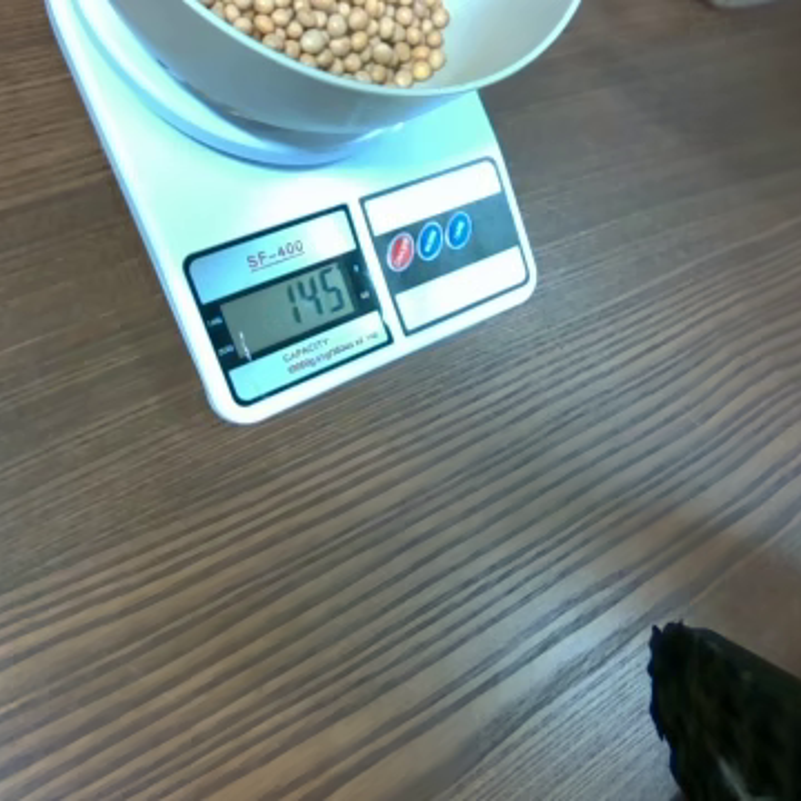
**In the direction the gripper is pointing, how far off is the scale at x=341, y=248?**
19.5 centimetres in the pointing direction.

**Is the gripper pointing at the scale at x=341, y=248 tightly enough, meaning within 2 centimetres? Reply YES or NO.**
YES.

